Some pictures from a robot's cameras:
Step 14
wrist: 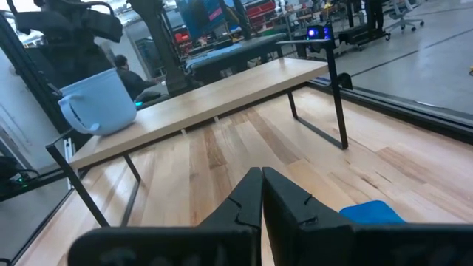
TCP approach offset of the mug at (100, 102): 24.2 cm.
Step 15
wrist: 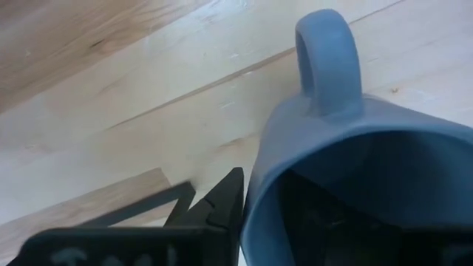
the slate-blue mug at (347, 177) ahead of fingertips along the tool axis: 3.2 cm.
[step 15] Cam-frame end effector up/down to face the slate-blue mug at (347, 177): Down.
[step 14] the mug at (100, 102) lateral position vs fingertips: 20.9 cm left.
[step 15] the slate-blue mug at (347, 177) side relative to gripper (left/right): Right.
